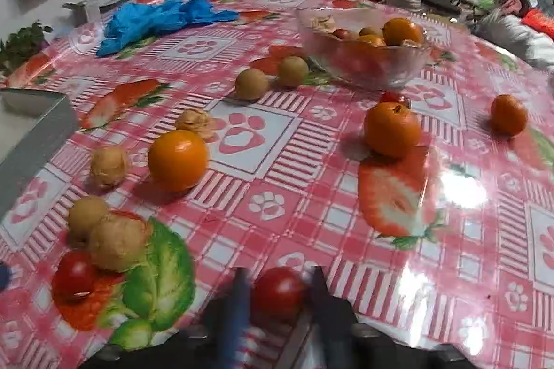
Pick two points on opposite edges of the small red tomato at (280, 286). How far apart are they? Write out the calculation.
Actual size ≈ 2.2 cm
Edges: (271, 317), (286, 267)
Size in pixels = √((286 − 271)² + (317 − 267)²) = 52 px
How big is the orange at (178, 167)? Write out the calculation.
Actual size ≈ 3.4 cm
Edges: (178, 129), (178, 191)
Size in pixels = 191 − 129 = 62 px
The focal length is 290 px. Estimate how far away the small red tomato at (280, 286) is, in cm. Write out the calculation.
Depth = focal length × actual size / size in pixels = 290 × 2.2 / 52 = 12.3 cm
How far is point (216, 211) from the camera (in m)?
0.156
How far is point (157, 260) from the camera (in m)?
0.138
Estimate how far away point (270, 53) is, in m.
0.274
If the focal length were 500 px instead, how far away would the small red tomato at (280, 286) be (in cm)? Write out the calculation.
Depth = focal length × actual size / size in pixels = 500 × 2.2 / 52 = 21.2 cm
